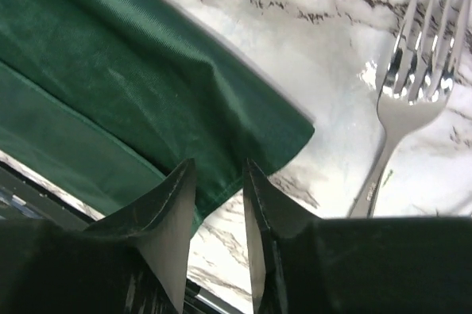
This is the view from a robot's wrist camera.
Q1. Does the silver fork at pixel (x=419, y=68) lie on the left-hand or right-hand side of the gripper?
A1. right

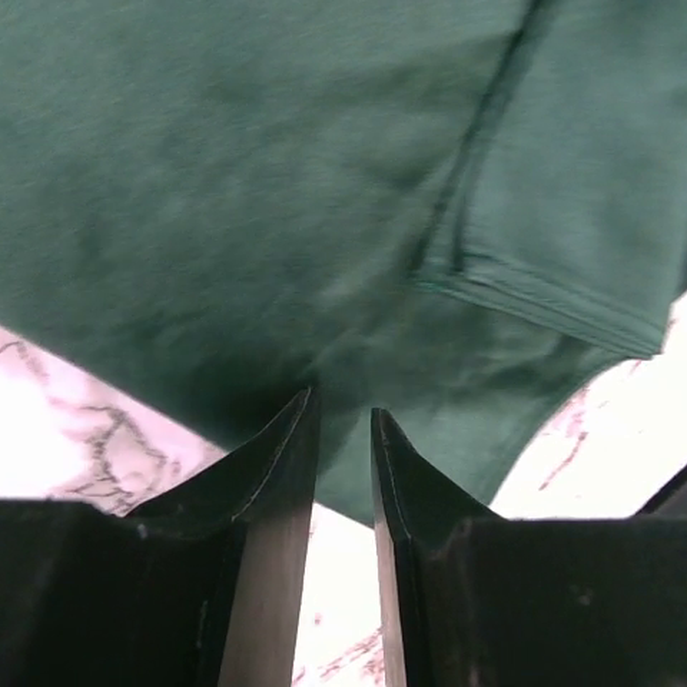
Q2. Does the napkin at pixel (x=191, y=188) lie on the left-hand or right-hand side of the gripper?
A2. left

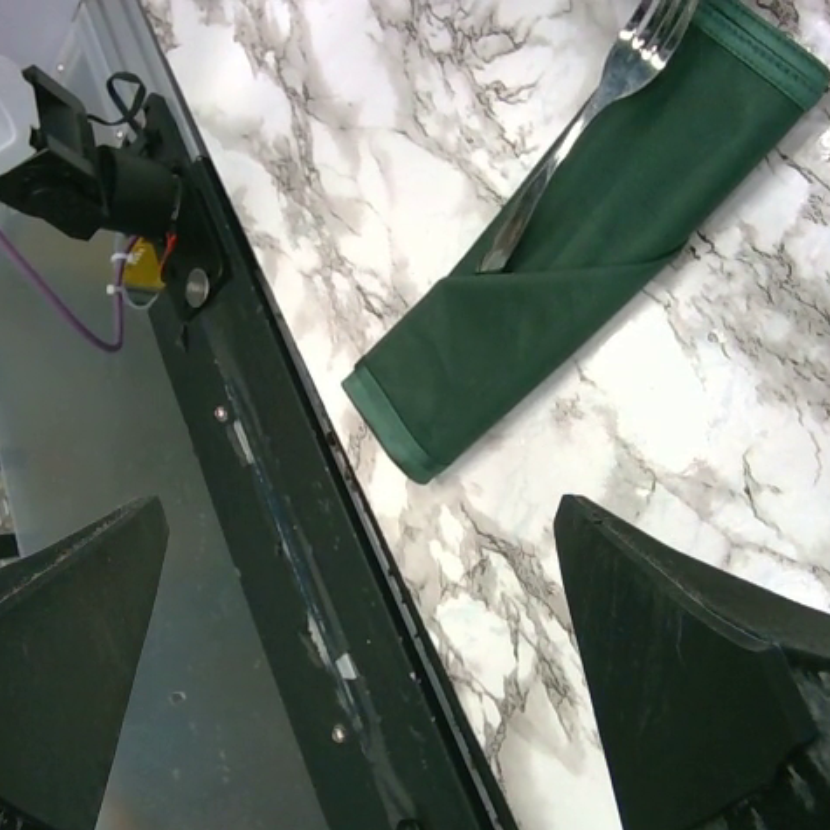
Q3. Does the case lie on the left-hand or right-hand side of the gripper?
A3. right

